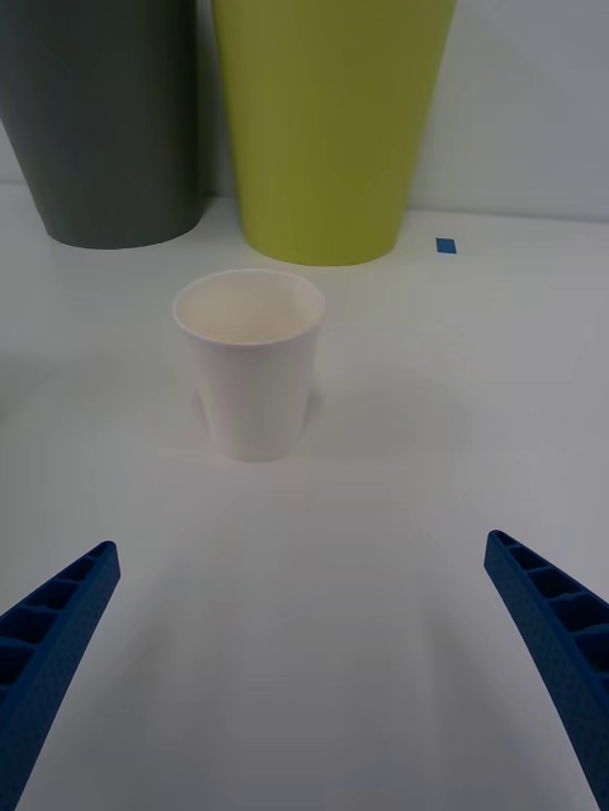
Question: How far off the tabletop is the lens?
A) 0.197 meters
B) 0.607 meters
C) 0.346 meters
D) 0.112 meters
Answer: A

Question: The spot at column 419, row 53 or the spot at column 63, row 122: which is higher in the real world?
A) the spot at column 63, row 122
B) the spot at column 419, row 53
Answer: B

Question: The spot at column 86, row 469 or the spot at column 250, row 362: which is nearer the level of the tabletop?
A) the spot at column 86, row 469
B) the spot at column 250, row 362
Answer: A

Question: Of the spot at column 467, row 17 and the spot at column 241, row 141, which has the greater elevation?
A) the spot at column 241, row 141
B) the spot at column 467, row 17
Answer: B

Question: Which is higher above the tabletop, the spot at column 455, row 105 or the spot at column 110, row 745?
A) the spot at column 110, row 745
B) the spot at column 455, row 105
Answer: B

